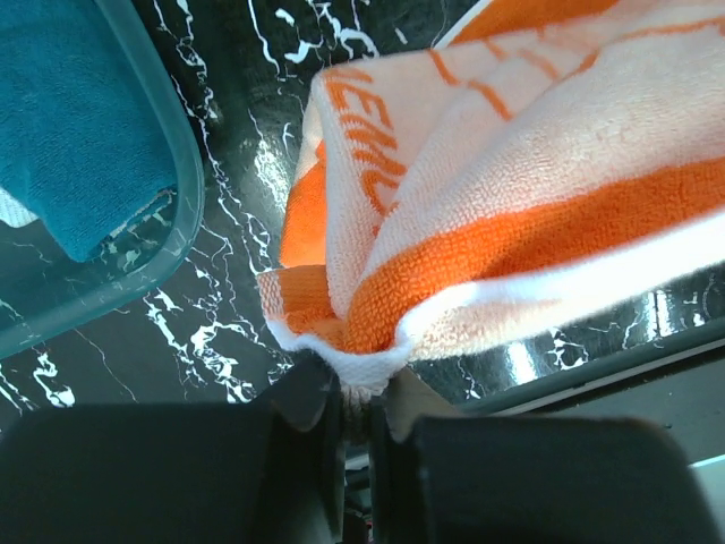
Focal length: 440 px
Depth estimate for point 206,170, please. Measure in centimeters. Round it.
Approximately 29 cm
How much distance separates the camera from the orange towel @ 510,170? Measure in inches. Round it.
Approximately 5 in
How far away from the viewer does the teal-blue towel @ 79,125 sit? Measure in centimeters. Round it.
Approximately 21 cm
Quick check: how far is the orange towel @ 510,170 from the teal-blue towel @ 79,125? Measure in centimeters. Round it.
Approximately 20 cm
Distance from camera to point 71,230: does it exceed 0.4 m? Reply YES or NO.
NO
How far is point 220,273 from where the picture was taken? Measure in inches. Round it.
Approximately 13 in
